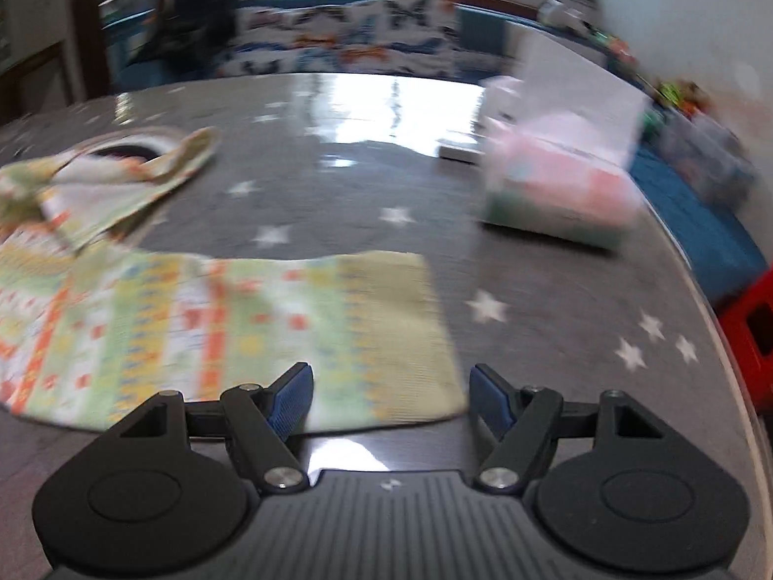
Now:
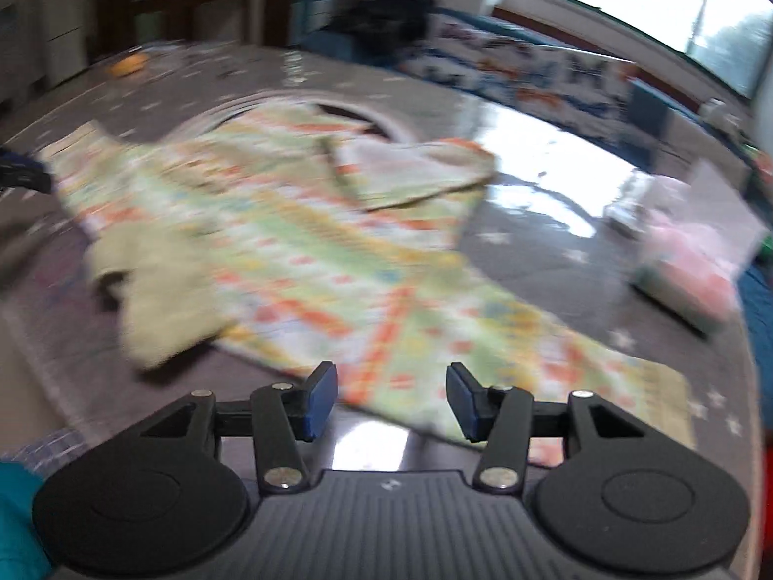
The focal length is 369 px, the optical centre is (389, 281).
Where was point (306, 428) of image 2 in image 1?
on the gripper
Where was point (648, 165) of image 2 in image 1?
hidden
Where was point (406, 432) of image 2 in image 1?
hidden
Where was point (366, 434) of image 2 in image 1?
hidden
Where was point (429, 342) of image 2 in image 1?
hidden
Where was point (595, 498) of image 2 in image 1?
on the gripper
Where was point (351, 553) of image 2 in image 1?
on the gripper
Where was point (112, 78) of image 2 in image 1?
out of view
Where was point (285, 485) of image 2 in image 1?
on the gripper
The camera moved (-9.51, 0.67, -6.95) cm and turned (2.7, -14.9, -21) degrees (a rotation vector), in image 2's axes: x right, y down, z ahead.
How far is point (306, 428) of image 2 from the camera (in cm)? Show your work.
In image 1: it moves with the camera, so can't triangulate
Depth by eye ≈ 9.5 cm
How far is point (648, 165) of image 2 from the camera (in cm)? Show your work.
In image 1: hidden, so can't triangulate
Depth by eye ≈ 154.8 cm
